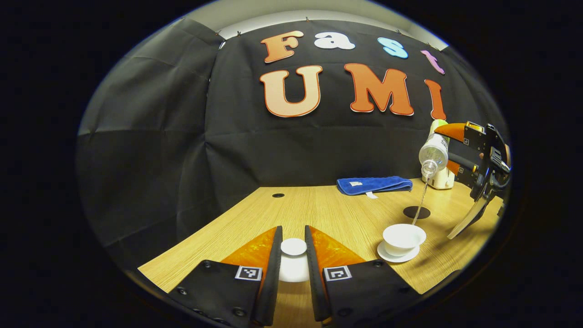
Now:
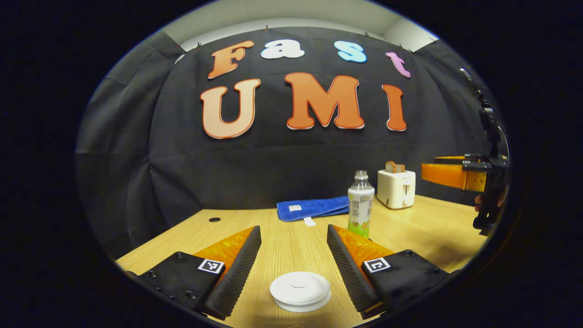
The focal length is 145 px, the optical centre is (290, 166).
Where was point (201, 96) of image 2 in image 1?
[261, 78]
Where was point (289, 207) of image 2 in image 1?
[351, 183]
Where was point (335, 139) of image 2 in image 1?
[390, 123]
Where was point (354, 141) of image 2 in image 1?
[405, 126]
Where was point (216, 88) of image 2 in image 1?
[276, 71]
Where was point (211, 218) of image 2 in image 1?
[274, 194]
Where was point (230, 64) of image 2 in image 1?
[286, 51]
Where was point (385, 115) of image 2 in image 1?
[429, 106]
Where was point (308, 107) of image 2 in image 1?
[368, 94]
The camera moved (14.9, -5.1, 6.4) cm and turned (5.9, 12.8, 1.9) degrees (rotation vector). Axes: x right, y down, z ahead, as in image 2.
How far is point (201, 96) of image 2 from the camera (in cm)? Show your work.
Same point in image 1: (261, 78)
Lens distortion: too large to triangulate
Estimated depth ≈ 60.0 cm
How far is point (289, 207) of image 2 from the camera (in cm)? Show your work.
Same point in image 1: (351, 183)
Lens distortion: too large to triangulate
Estimated depth ≈ 63.7 cm
